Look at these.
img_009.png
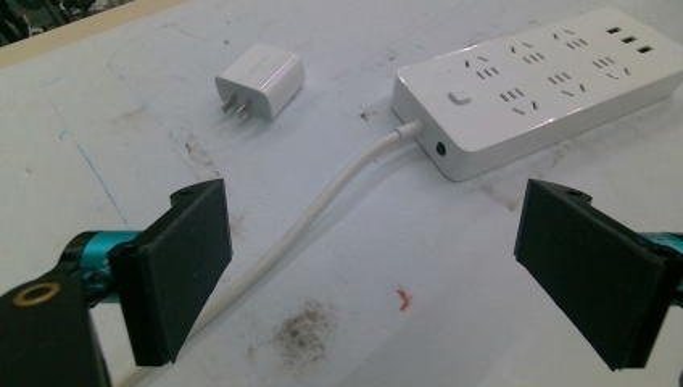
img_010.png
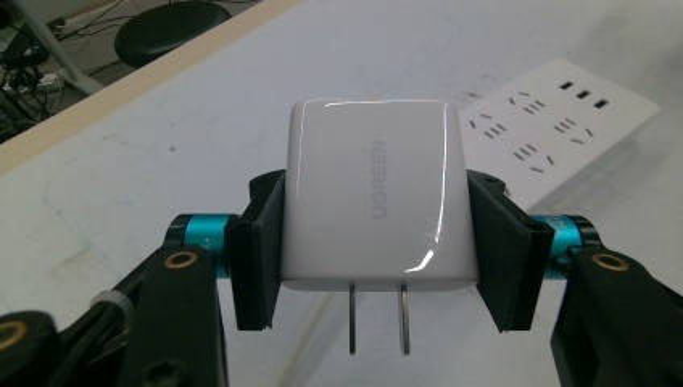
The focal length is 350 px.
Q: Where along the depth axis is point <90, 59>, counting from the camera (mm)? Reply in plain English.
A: Point <90, 59> lies at roughly 1614 mm from the camera.
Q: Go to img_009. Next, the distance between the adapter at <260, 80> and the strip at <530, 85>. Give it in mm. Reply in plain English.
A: Going straight from the adapter at <260, 80> to the strip at <530, 85> covers 185 mm.
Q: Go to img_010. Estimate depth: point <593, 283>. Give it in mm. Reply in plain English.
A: The depth at point <593, 283> is 66 mm.
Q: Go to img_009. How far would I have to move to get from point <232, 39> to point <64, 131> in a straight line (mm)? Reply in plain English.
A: Between point <232, 39> and point <64, 131>, the distance is 152 mm.
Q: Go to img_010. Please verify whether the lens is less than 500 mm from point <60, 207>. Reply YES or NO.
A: YES.
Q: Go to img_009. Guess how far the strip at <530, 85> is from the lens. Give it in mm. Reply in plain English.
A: The camera sees the strip at <530, 85> at a depth of 235 mm.
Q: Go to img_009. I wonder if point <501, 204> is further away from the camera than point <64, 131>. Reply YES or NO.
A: NO.
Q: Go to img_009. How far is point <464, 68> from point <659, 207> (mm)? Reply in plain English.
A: Measured point to point, point <464, 68> and point <659, 207> are 150 mm apart.
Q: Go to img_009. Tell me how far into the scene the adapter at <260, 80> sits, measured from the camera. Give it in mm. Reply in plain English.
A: The adapter at <260, 80> appears at a camera distance of 243 mm.
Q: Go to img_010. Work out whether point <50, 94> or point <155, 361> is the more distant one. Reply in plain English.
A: Of point <50, 94> and point <155, 361>, the more distant from the viewpoint is point <50, 94>.
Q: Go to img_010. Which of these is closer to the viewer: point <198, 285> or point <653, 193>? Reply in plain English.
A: Of point <198, 285> and point <653, 193>, the one in front from the camera's view is point <198, 285>.
